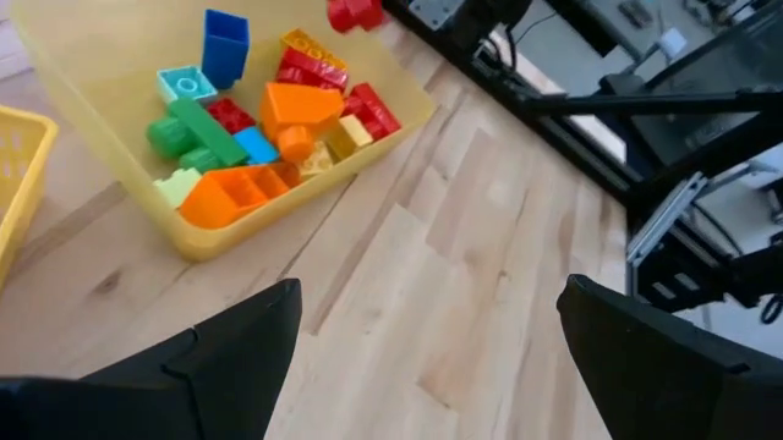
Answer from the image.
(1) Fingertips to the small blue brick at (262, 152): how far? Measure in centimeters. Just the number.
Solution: 22.9
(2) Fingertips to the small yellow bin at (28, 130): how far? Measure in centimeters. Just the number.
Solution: 24.2
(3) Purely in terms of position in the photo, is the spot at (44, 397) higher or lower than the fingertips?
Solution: lower
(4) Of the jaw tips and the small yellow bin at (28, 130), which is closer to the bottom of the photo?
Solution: the jaw tips
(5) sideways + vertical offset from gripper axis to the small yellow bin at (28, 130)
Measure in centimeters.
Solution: 20.8 to the left, 3.1 up
